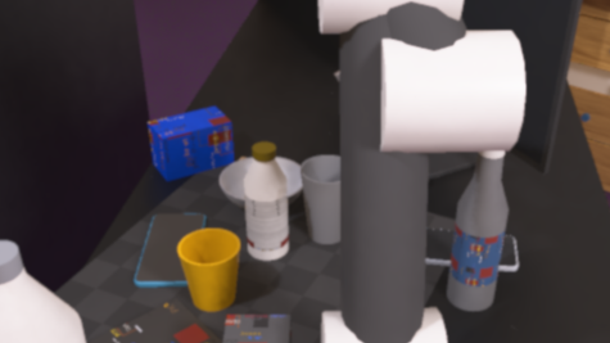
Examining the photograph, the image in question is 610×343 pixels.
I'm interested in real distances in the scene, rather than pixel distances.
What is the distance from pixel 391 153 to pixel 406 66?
80 mm

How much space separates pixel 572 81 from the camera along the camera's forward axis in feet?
8.345

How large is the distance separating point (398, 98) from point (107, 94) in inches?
57.77

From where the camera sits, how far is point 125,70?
2044 millimetres

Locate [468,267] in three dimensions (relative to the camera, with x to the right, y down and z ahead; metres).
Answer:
(0.198, 0.117, 0.893)

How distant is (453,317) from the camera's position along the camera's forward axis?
0.915 m

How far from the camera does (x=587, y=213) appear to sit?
1106 millimetres

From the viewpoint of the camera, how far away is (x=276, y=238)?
39.51 inches

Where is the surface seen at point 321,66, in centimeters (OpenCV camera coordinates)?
(3.6, -22.2, 158.0)

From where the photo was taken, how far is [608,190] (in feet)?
7.563

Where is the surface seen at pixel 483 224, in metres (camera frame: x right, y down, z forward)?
(0.207, 0.061, 0.855)

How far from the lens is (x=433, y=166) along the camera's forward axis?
1.209 m

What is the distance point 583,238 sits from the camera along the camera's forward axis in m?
1.053

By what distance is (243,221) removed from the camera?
1097 mm
